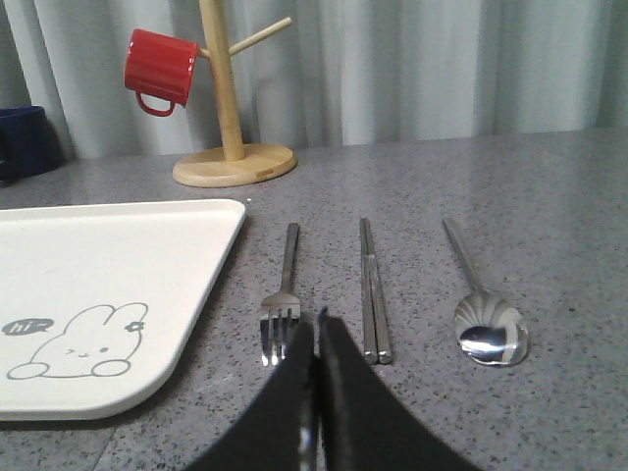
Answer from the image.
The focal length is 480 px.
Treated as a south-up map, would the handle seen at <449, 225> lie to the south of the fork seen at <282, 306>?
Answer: yes
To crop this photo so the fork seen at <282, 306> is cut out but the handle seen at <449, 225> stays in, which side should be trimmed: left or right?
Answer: left
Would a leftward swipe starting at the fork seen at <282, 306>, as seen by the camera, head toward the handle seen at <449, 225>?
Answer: no
